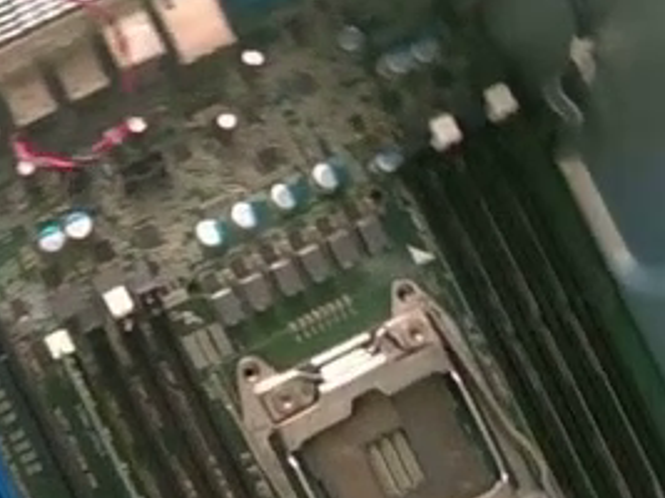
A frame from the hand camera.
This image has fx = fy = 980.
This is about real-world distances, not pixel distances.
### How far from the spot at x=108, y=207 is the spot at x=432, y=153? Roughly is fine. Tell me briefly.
107 millimeters

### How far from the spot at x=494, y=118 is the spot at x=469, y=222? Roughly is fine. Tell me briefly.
34 millimeters

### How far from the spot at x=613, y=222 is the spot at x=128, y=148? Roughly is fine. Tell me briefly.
157 millimeters

